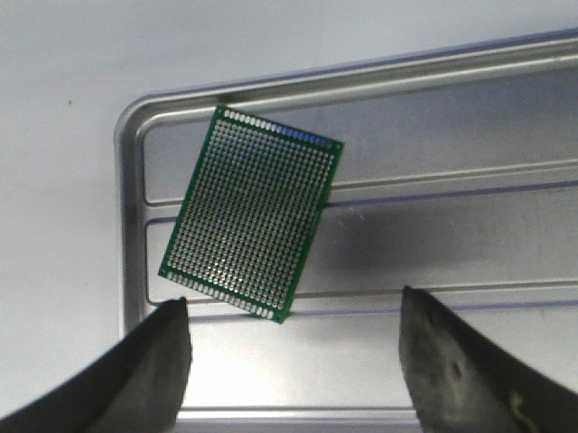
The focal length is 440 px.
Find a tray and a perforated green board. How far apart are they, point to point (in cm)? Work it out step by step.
Tray: at (452, 118), depth ~ 17.3 cm
Perforated green board: at (251, 221), depth ~ 18.7 cm
Gap across the image ~ 8.9 cm
Depth gap = 18.7 - 17.3 = 1.4 cm
Distance = sqrt(gap across the image**2 + depth gap**2) = sqrt(8.9**2 + 1.4**2) = 9.0 cm
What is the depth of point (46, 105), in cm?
20.5
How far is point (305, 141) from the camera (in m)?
0.184
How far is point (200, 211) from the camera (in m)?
0.191
